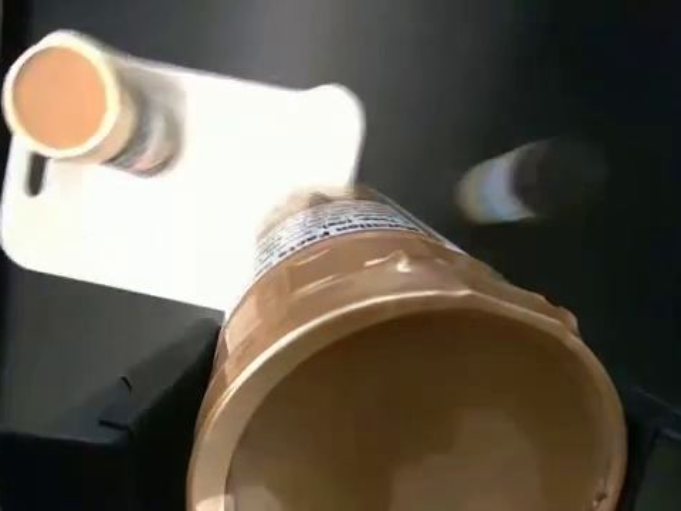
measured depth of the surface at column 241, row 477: 68 millimetres
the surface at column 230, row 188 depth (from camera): 350 millimetres
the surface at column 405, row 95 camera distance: 360 millimetres
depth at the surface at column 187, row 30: 350 millimetres
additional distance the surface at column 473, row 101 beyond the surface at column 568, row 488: 285 millimetres
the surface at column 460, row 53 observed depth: 360 millimetres
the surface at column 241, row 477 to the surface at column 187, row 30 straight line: 365 millimetres
